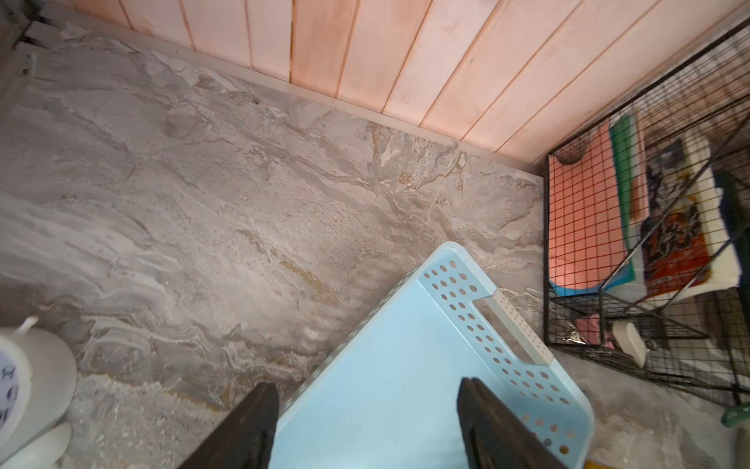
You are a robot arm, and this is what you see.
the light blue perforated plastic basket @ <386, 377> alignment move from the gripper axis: 2cm to the right; 15cm down
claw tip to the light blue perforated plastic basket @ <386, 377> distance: 19cm
